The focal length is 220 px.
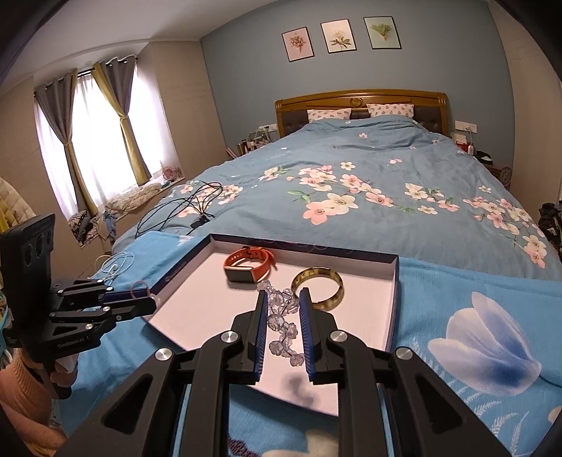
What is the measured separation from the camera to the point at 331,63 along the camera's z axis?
1554 millimetres

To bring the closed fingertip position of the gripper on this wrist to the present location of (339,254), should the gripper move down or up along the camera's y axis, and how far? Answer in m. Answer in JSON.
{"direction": "up", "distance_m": 0.022}

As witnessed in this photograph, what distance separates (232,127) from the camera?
100.31 inches

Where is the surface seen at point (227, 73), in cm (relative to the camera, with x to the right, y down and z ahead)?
(-69.7, -215.7, 205.8)

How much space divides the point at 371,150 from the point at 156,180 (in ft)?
7.791

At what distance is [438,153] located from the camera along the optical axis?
91.7cm

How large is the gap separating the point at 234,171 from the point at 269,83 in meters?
1.618

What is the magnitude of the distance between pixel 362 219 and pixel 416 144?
1204 mm

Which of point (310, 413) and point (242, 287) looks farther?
point (242, 287)

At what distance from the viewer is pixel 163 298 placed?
279mm

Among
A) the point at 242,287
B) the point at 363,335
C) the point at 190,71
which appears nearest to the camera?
the point at 363,335

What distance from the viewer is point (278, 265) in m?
0.302

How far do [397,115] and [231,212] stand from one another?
167.5 centimetres

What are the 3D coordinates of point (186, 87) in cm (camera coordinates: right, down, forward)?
(-118.2, -193.1, 195.8)

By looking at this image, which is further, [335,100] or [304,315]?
[335,100]

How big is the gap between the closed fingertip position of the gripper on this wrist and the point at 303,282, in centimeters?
14.0

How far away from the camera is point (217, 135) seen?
102.39 inches

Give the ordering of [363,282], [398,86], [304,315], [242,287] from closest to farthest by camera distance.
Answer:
[304,315] → [363,282] → [242,287] → [398,86]

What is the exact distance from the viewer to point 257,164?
1152mm

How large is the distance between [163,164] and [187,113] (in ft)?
2.394

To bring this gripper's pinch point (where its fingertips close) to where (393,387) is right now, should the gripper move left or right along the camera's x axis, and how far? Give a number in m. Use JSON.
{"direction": "right", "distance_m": 0.039}

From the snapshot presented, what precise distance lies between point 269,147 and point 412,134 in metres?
1.110

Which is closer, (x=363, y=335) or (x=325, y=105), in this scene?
(x=363, y=335)

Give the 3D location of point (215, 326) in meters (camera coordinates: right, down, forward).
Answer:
(-0.079, 0.098, 0.234)

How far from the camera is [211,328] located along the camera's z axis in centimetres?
23.1

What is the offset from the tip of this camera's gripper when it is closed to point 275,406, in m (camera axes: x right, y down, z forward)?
(-0.007, 0.104, 0.018)

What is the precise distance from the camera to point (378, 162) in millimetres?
867
